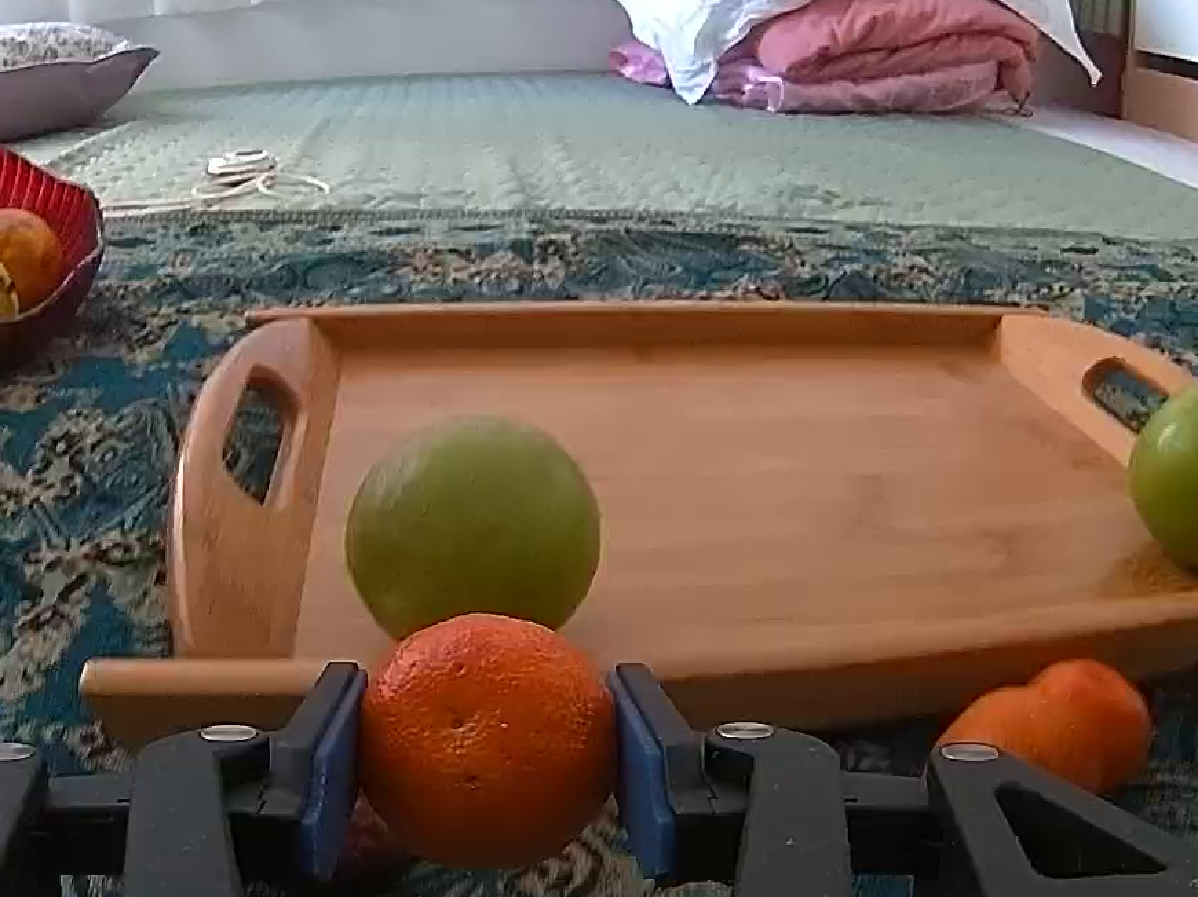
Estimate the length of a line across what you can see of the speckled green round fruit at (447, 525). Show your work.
Actual size ≈ 5.7 cm
Edge pixels: (346, 531), (597, 518)
Apparent size = √((597 - 346)² + (531 - 518)²) = 251 px
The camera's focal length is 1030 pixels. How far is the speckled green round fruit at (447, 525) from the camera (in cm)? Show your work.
Depth = focal length · actual size / apparent size = 1030 · 5.7 / 251 = 23.4 cm
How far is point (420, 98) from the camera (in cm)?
140.0
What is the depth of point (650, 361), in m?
0.427
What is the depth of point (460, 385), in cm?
40.6
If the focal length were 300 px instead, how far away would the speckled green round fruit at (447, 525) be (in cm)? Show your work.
Depth = focal length · actual size / apparent size = 300 · 5.7 / 251 = 6.8 cm
